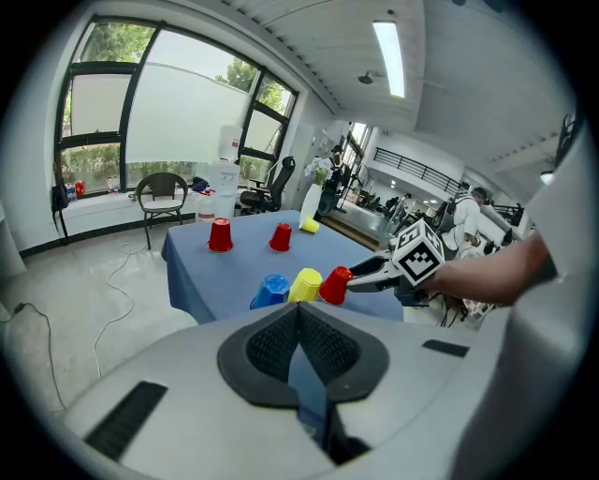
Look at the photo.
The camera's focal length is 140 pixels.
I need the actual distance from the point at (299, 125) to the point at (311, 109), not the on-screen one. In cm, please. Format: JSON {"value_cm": 51}
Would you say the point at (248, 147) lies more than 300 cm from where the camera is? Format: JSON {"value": false}
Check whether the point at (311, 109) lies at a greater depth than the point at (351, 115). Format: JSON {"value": false}
